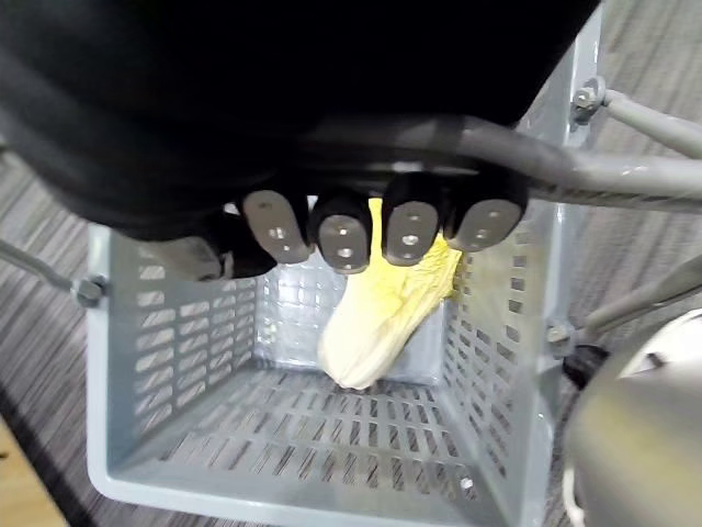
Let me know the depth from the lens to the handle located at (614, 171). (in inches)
The camera is 2.9 in from the handle located at (614, 171).

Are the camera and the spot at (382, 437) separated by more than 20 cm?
Yes

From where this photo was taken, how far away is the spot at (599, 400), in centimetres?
Approximately 9.2 cm.

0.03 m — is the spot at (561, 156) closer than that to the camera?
No

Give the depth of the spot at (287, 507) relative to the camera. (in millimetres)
About 188 mm from the camera.

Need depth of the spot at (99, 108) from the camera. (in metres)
Its depth is about 0.044 m.

